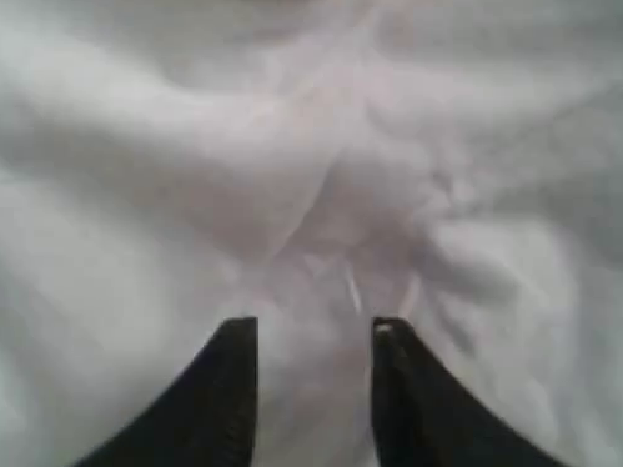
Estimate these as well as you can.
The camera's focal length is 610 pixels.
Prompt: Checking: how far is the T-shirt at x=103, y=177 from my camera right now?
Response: approx. 5.9 inches

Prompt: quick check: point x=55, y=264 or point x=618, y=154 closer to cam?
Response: point x=618, y=154

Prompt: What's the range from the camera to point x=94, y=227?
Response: approx. 6.0 inches

